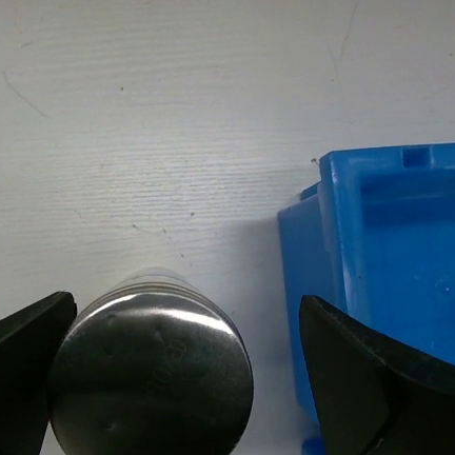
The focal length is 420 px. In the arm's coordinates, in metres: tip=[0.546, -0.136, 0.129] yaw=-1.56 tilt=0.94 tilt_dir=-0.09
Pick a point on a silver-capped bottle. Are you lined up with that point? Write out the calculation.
Silver-capped bottle: at (150, 406)
Where the gripper would land if it went straight down: (184, 303)
Offset right in the image ≈ -0.013 m
Offset up in the image ≈ -0.026 m
Image right, in the arm's axes = (cos(yaw), sin(yaw)) = (cos(-1.56), sin(-1.56)) = (0.011, -1.000)
Image up, in the arm's axes = (-sin(yaw), cos(yaw)) = (1.000, 0.011)
Move = offset right · image right + offset up · image up = -0.013 · (0.011, -1.000) + (-0.026) · (1.000, 0.011) = (-0.026, 0.013) m
Goal = tip + move = (0.546, -0.136) + (-0.026, 0.013) = (0.520, -0.123) m
Length of the move = √((-0.026)² + 0.013²) = 0.029 m
Lined up (within 0.02 m)? 0.029 ≥ 0.02, so no
